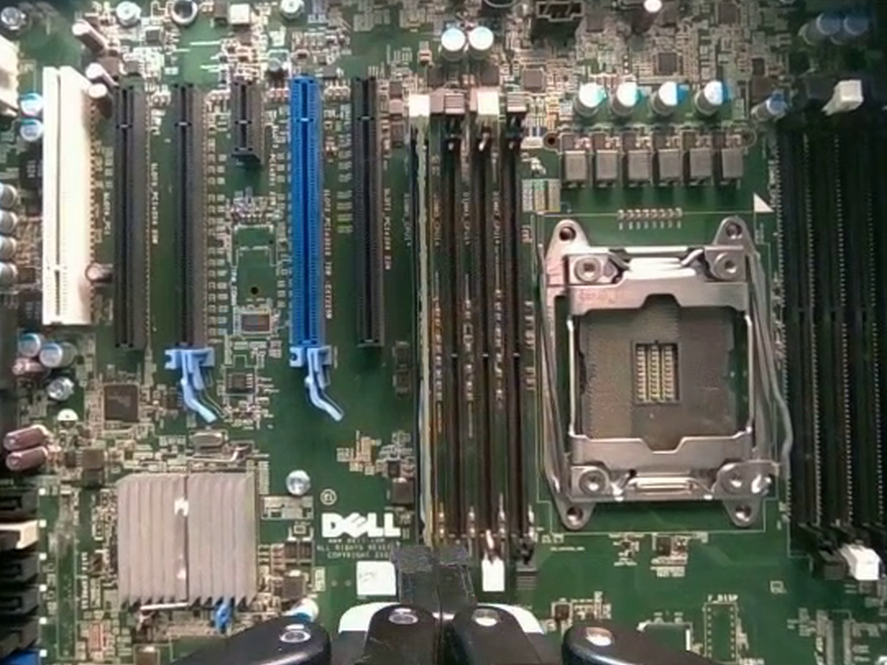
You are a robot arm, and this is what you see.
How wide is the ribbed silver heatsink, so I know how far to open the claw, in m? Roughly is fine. around 0.04 meters
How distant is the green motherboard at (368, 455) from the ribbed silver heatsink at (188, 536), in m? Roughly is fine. around 0.07 meters
